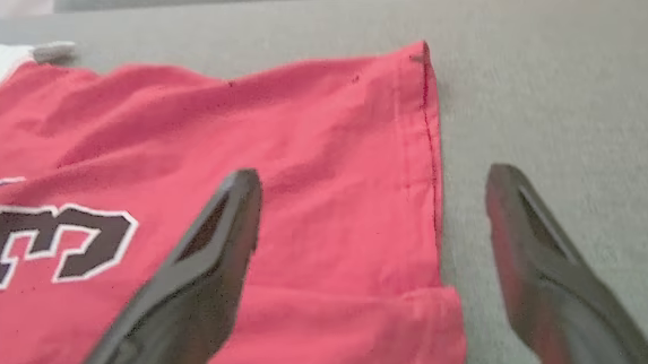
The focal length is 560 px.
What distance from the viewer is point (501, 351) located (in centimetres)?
21.0

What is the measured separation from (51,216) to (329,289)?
0.142 m

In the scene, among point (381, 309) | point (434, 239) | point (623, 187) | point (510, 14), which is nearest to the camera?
point (381, 309)

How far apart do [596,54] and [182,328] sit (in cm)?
33.9

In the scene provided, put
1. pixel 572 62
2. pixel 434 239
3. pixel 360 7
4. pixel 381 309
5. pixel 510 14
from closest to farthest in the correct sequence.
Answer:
1. pixel 381 309
2. pixel 434 239
3. pixel 572 62
4. pixel 510 14
5. pixel 360 7

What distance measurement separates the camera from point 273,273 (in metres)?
0.241

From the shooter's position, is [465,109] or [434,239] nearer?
[434,239]

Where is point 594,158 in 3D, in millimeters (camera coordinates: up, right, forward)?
(11, 135, 269)

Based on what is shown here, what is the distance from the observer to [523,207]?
3.75 inches

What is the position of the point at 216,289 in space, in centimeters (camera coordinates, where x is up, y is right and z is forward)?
(-1.6, -1.6, 8.7)

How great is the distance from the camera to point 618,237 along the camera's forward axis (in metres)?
0.234

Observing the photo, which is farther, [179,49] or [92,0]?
[92,0]

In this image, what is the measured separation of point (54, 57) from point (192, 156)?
19.4 centimetres

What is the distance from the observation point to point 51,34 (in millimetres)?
478

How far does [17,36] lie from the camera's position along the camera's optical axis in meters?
0.483

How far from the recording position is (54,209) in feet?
0.913

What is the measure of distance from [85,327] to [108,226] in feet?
0.190

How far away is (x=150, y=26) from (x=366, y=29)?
0.597ft

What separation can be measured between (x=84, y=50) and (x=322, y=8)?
18.5 cm

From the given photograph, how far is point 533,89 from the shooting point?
0.315 m

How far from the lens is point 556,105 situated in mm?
302

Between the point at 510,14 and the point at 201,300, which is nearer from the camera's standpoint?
the point at 201,300

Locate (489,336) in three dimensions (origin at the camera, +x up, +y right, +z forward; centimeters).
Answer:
(-5.9, 6.3, 21.4)
